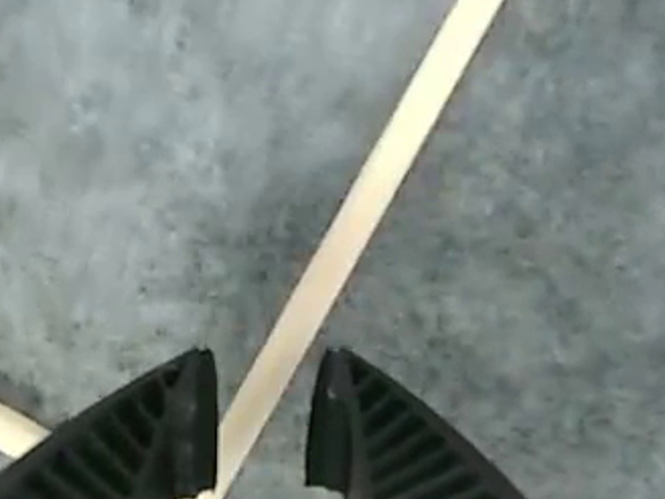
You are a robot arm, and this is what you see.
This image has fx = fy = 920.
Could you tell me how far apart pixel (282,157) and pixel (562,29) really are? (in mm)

48mm

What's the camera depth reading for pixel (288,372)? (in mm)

145mm

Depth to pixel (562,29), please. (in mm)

145mm

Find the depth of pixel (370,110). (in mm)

142mm

